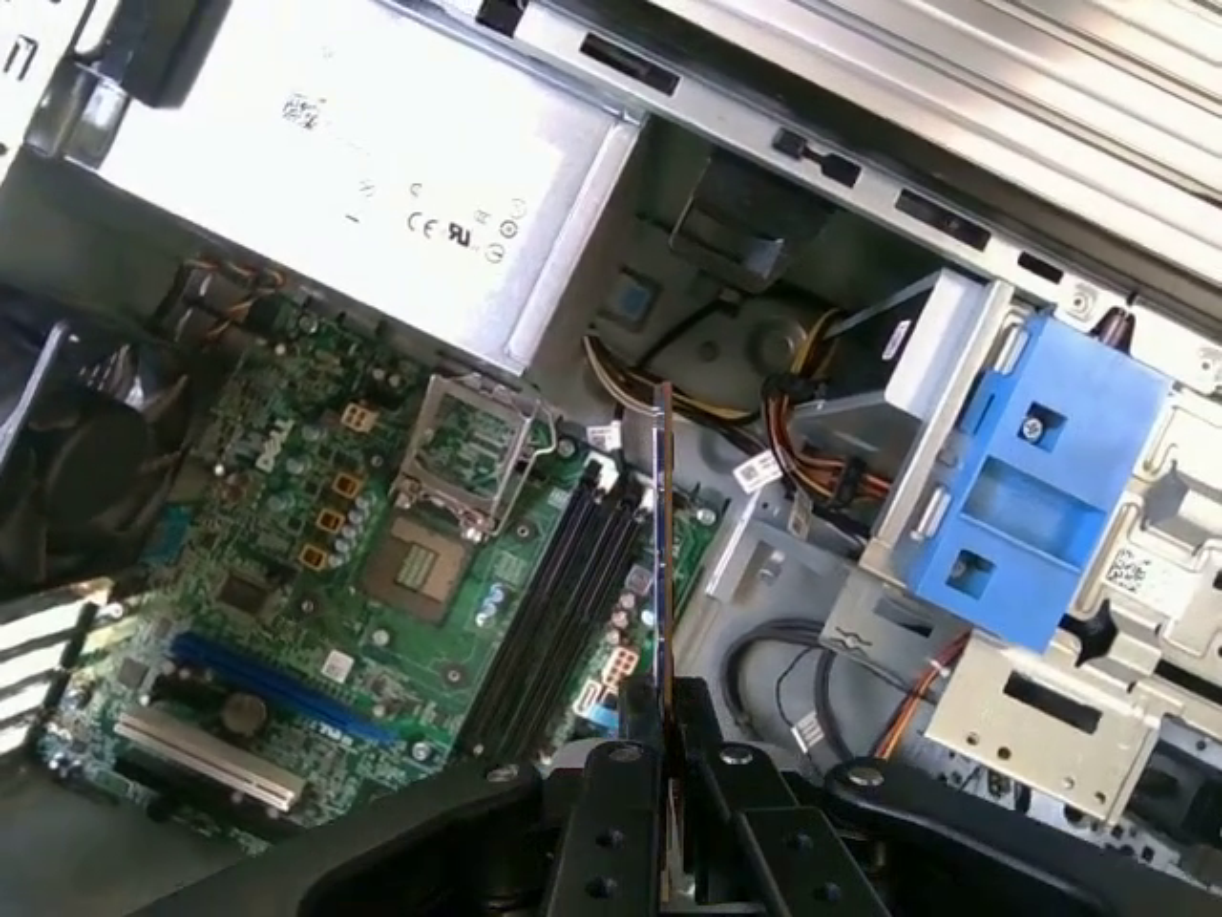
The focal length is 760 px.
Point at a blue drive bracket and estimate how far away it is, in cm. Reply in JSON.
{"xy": [1054, 430], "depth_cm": 20.1}
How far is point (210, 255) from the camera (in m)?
0.275
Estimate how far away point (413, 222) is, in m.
0.206
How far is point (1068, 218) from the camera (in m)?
0.194
